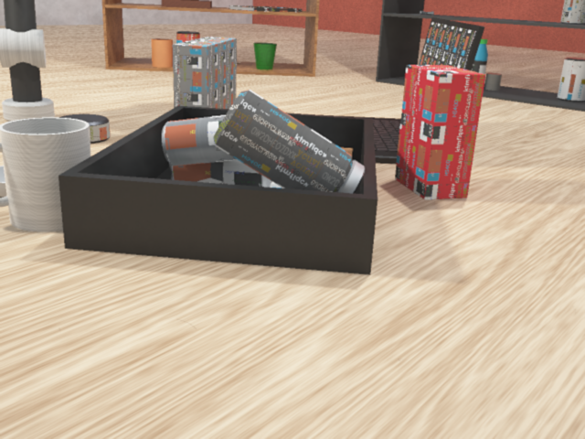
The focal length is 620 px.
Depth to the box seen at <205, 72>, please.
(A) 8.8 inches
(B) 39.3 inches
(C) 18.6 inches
(B)

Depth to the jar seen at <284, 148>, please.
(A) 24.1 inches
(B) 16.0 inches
(A)

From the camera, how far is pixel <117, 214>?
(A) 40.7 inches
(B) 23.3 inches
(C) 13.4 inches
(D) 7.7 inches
(B)

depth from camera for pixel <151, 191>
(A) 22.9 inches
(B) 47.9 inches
(A)

